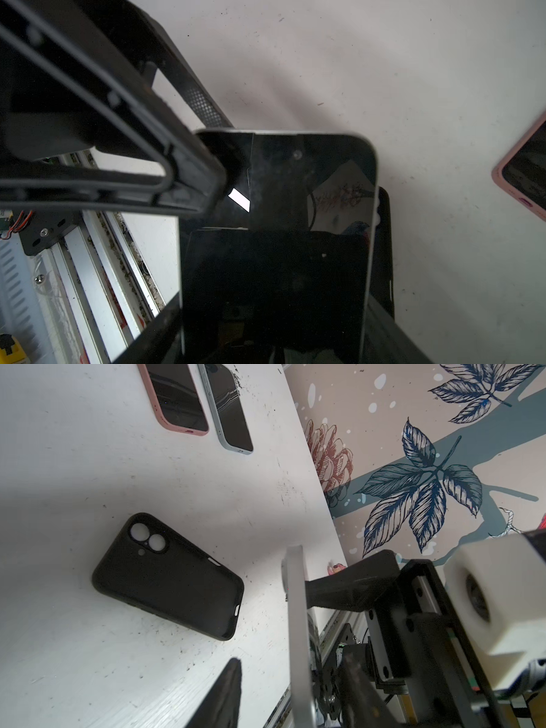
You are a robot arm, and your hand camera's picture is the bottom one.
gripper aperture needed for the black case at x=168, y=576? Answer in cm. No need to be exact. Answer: 8 cm
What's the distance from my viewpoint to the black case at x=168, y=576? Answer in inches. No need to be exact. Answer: 9 in
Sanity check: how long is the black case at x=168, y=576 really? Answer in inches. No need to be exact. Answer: 6 in
